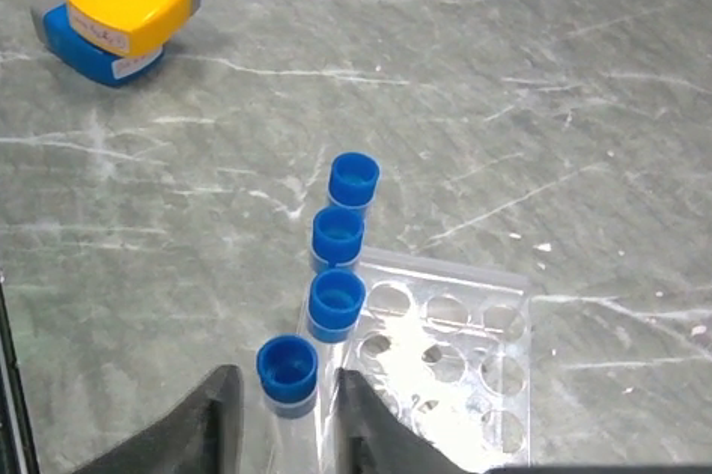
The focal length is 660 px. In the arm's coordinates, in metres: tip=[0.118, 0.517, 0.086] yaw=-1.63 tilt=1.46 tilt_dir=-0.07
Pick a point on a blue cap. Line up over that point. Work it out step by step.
Blue cap: pixel (356, 172)
Going straight down, the gripper lands at: (287, 387)
Error right in the image: about 0.017 m
Error up in the image: about 0.057 m
Image right, in the arm's axes = (cos(yaw), sin(yaw)) = (cos(-1.63), sin(-1.63)) = (-0.059, -0.998)
Image up, in the arm's axes = (-sin(yaw), cos(yaw)) = (0.998, -0.059)
Move = error right * image right + error up * image up = 0.017 * (-0.059, -0.998) + 0.057 * (0.998, -0.059) = (0.056, -0.020) m
New position = tip + move = (0.118, 0.517) + (0.056, -0.020) = (0.174, 0.497) m
Distance to move = sqrt(0.056^2 + (-0.020)^2) = 0.059 m
Lined up to begin with (within 0.02 m)? 0.059 >= 0.02, so no
